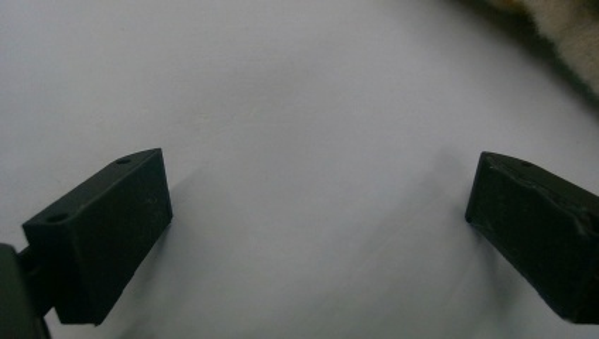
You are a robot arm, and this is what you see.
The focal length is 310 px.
Question: Which one's nearer, the spot at pixel x=540, y=209 or the spot at pixel x=301, y=102?
Answer: The spot at pixel x=540, y=209 sits closer.

Question: Estimate the real-world distance between the spot at pixel x=301, y=102 and the spot at pixel x=574, y=21. Roughly is fine.
Answer: ~105 millimeters

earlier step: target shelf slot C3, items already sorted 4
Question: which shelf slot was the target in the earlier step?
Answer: the target shelf slot was C3.

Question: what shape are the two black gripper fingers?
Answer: blocky with angled sides

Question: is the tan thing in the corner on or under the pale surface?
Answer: on

Question: depth from camera for the spot at pixel x=574, y=21
Roughly is fine.
Answer: 113 millimeters.

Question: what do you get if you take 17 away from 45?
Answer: 28

Question: What's the z-distance of the spot at pixel x=150, y=158 from the camera? Roughly is fine.
Answer: Its depth is about 77 millimeters.

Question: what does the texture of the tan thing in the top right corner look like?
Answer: soft and fuzzy

